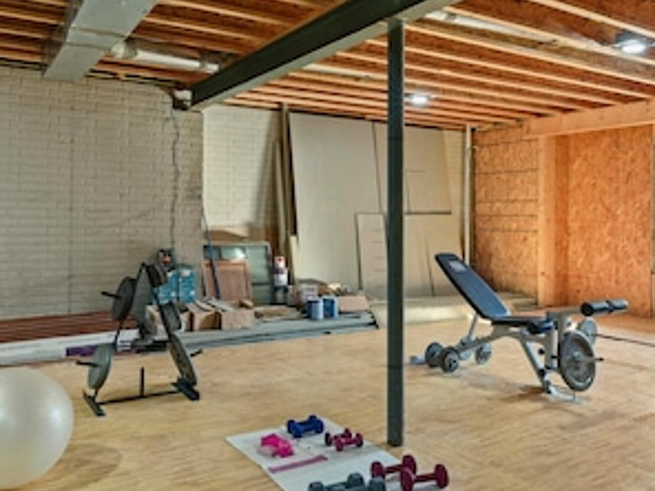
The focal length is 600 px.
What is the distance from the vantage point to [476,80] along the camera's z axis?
20.5 ft

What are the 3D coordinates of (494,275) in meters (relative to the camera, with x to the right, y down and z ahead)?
(2.54, 0.43, 9.16)

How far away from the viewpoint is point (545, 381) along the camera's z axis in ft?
14.4

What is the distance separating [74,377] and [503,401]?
3.26 metres

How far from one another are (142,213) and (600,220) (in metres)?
5.97

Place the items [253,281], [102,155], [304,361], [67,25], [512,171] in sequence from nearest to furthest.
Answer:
[67,25] < [304,361] < [102,155] < [253,281] < [512,171]

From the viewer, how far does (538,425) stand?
3733 mm

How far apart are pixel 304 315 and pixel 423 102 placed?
306cm

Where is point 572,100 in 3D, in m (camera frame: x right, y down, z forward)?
(3.02, -1.81, 7.33)

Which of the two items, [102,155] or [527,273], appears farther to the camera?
[527,273]

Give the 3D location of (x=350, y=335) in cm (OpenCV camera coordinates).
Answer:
(25, 95, 653)

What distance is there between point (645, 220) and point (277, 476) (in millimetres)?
6481

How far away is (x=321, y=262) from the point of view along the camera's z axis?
786 centimetres

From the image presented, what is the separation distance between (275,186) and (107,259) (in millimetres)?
2447

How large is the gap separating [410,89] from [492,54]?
148cm

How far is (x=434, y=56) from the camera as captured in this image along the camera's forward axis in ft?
17.2

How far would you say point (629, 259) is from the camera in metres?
7.83

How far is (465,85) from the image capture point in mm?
6459

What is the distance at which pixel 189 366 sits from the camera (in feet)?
14.0

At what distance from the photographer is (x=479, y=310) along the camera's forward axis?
4805 millimetres

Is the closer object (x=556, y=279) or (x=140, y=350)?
(x=140, y=350)

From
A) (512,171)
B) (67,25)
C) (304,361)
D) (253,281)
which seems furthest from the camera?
(512,171)

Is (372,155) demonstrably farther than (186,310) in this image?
Yes
